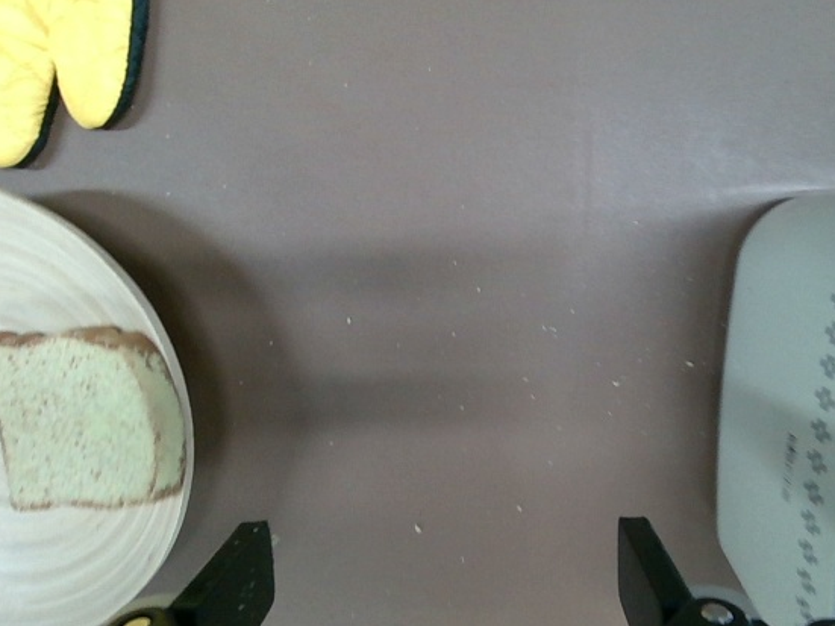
**Question:** To move the plate at (71, 564) away from the middle of the image, do I slide it right or left?
(a) right
(b) left
**Answer:** (b)

**Question:** If the robot turns its camera a little to the left, does the plate at (71, 564) move toward the middle of the view?
(a) no
(b) yes
**Answer:** (b)

